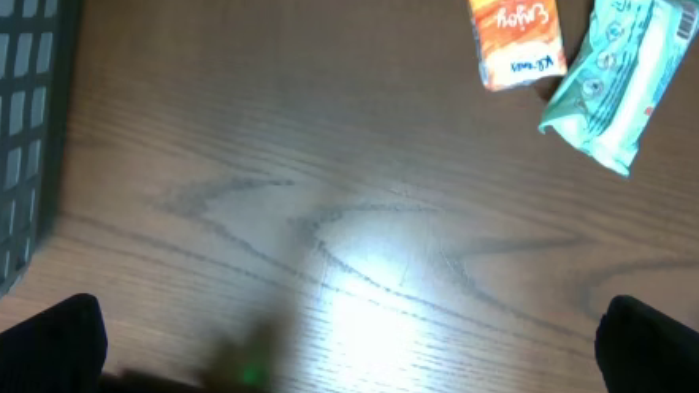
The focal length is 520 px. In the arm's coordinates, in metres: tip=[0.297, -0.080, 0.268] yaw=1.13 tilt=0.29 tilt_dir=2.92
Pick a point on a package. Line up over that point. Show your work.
Package: at (647, 21)
Spot straight below the gripper: (372, 122)
Error right in the picture ~ 0.172 m
Error up in the picture ~ 0.072 m
Picture right, in the arm's axes = (cos(yaw), sin(yaw)) = (cos(1.13), sin(1.13)) = (0.427, 0.904)
Picture up, in the arm's axes = (-sin(yaw), cos(yaw)) = (-0.904, 0.427)
Move = error right * picture right + error up * picture up = 0.172 * (0.427, 0.904) + 0.072 * (-0.904, 0.427) = (0.008, 0.186) m
Target = tip + move = (0.297, -0.080) + (0.008, 0.186) = (0.305, 0.106) m
Distance to move = sqrt(0.008**2 + 0.186**2) = 0.186 m
Lined up before the move (within 0.02 m)? 0.186 >= 0.02, so no
